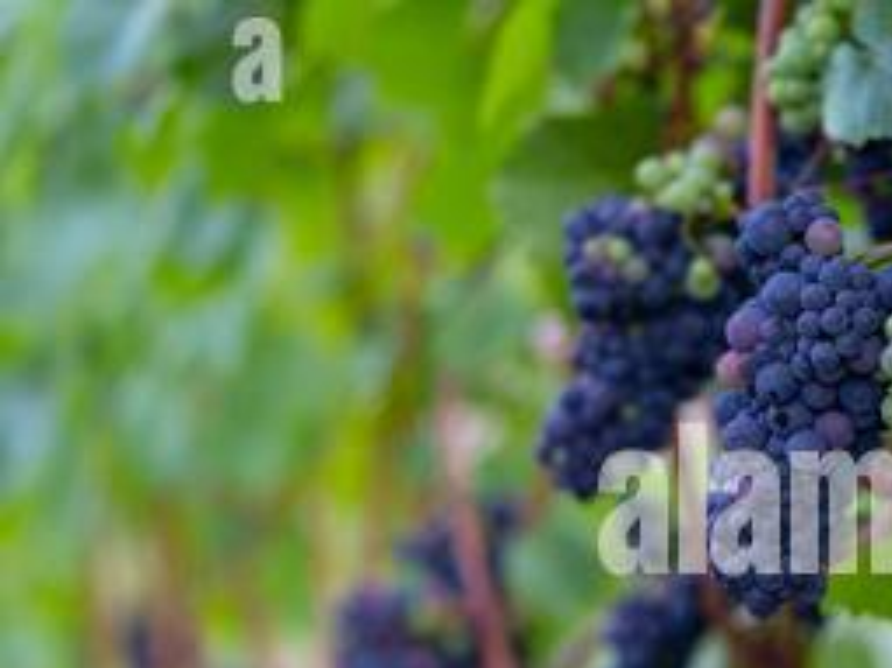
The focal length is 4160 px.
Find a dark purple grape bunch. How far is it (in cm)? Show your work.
Location: (799, 379)
Opposite edges: (764, 617), (816, 194)
Apparent size = sqrt((816 - 764)^2 + (617 - 194)^2) = 426 px
True size ≈ 14.0 cm
Distance = focal length * true size / apparent size = 4160 * 14.0 / 426 = 136.7 cm
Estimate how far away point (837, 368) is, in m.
1.36
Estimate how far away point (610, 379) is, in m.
1.65
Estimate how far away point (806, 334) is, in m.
1.36
